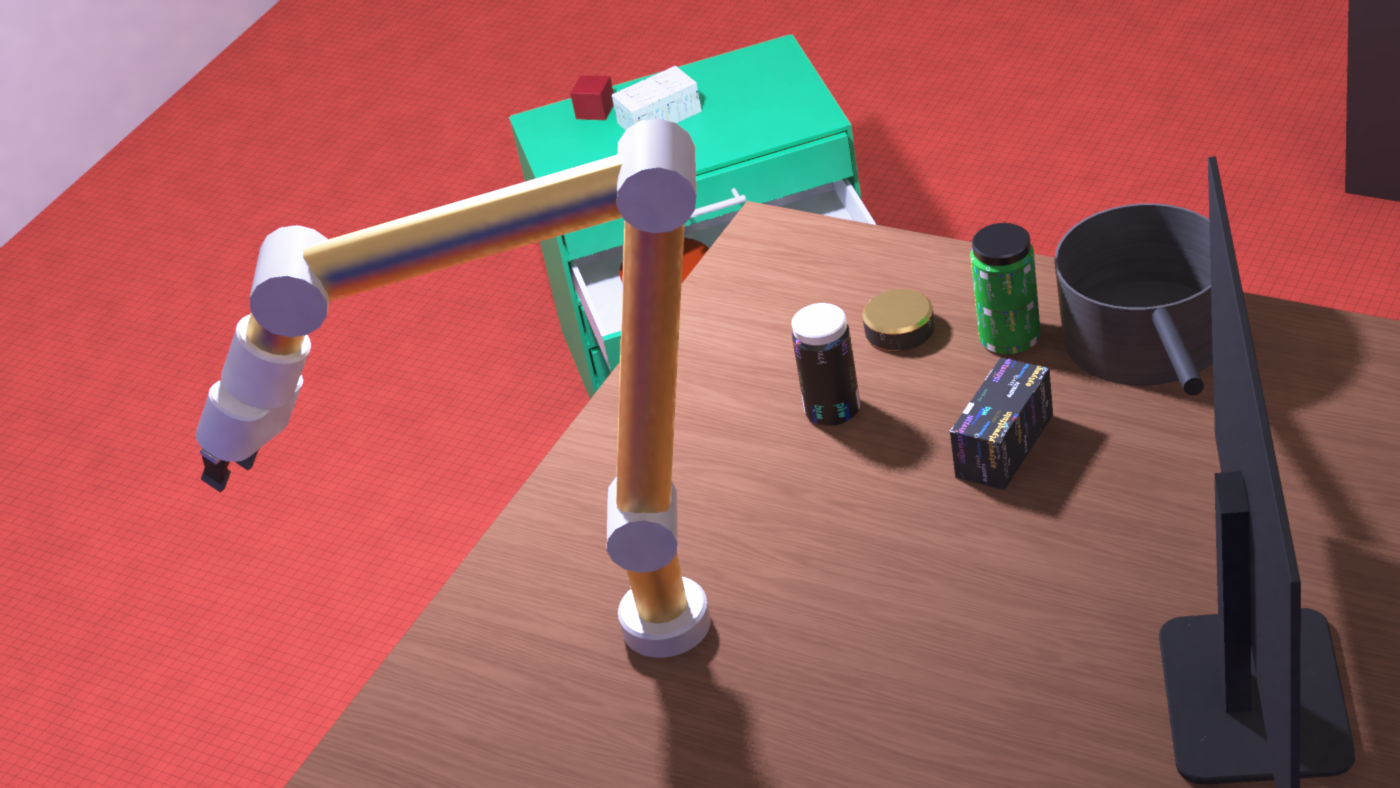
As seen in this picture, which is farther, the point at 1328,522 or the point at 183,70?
the point at 183,70

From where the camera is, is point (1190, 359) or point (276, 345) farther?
point (1190, 359)

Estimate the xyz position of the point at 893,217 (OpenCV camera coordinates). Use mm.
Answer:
(364, -332, 4563)

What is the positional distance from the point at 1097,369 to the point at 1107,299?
0.462 feet

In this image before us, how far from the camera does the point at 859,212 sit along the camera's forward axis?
4.014m

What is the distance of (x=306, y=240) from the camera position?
230.4 centimetres

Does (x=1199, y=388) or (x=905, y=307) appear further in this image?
(x=905, y=307)

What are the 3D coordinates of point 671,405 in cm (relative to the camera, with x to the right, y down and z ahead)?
(-2.8, 1.1, 239.1)

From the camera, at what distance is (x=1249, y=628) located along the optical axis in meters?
2.309

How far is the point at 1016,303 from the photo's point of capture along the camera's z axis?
281.5cm

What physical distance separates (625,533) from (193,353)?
7.540 ft

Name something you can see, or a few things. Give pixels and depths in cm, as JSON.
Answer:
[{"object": "box", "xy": [1001, 423], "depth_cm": 267.1}]

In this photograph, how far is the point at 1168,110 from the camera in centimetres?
469.0

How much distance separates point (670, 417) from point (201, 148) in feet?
9.741

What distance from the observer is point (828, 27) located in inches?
201.31

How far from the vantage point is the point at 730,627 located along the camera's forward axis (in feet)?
8.516

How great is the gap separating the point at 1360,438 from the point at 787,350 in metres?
0.686

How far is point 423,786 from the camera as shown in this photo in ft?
8.168
